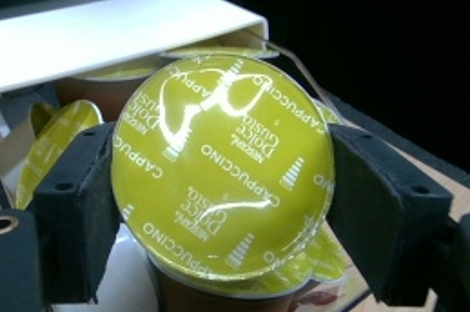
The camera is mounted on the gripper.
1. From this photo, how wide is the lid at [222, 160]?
Roughly 5.0 cm.
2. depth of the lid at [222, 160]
Roughly 8.8 cm.
